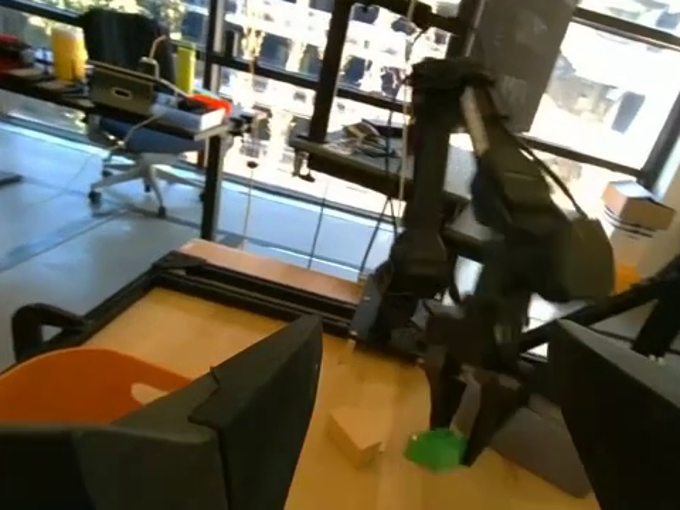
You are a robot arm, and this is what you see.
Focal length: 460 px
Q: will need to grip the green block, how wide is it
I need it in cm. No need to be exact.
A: approximately 5 cm
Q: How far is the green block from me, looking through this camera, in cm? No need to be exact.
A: approximately 43 cm
